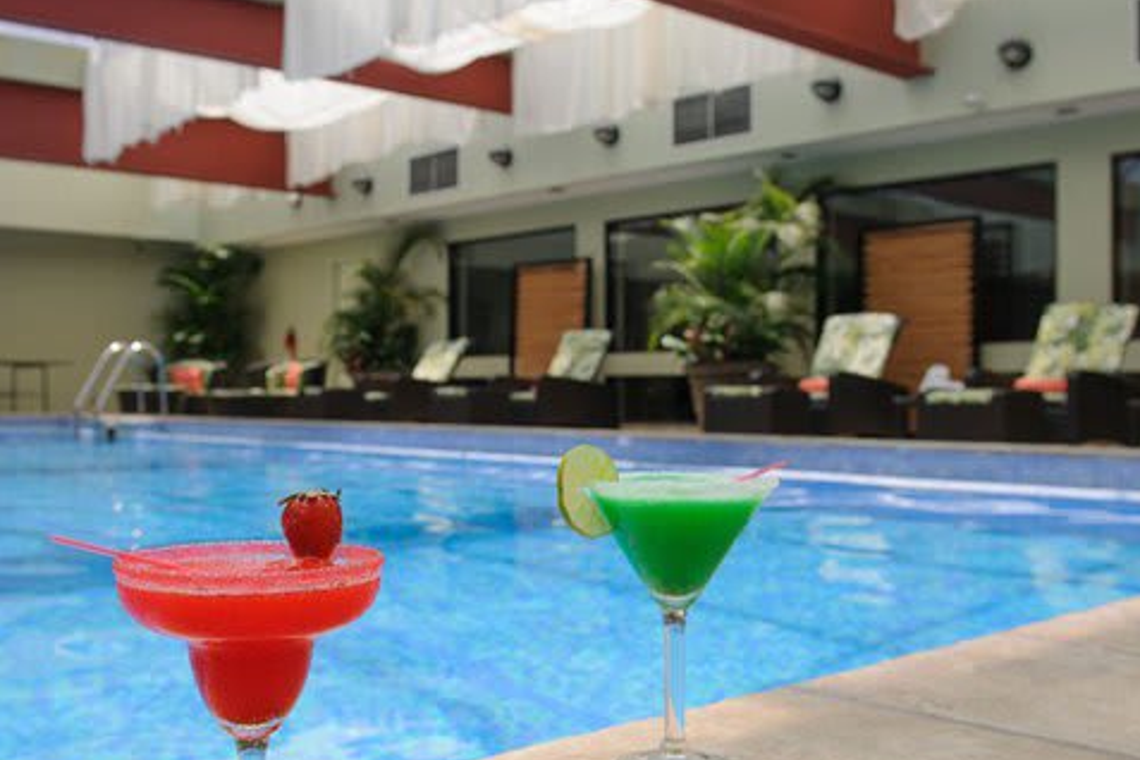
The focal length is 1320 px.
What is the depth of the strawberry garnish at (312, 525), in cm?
89.6
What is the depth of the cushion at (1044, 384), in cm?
926.6
